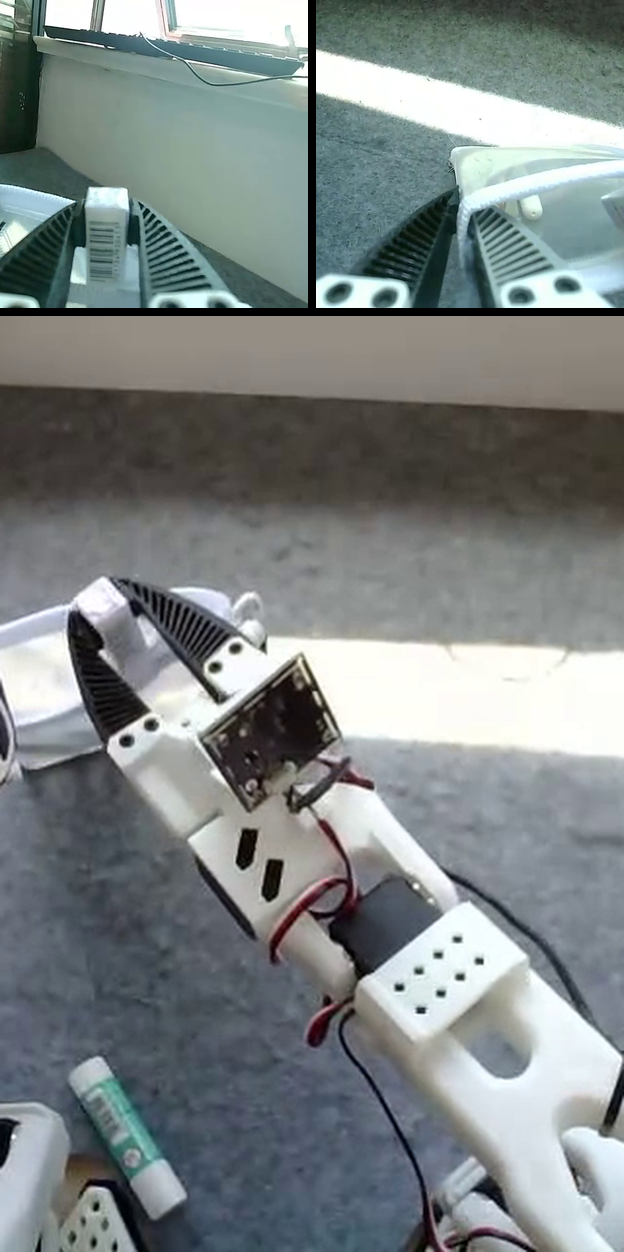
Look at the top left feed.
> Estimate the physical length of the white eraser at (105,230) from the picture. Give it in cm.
4 centimeters.
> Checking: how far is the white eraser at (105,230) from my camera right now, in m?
0.12 meters.
